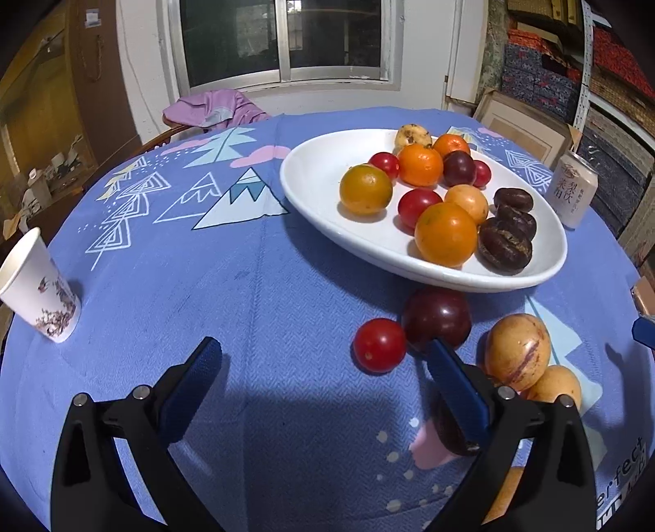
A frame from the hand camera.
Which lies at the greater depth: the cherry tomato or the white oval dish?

the white oval dish

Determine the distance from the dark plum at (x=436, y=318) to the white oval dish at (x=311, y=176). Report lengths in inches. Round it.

Approximately 6 in.

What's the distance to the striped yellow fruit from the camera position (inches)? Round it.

It's roughly 4 in from the lens.

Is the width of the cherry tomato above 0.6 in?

Yes

